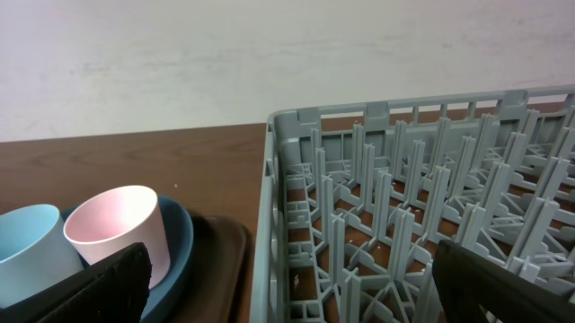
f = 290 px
**Question:** Find the left/right offset of the plate near (166, 292) relative to the tips of the gripper. (in m)
**Answer:** left: 0.094

**Question:** So is the light-blue cup near (39, 255) left of the fingers, or right of them?
**Answer:** left

**Question:** How far must you still advance to be level with the plate near (166, 292), in m? Digits only.
**Answer:** 0.093

**Question:** how far do I still have to push forward to be even with the light-blue cup near (39, 255)
(in m) Digits only.
**Answer:** 0.104

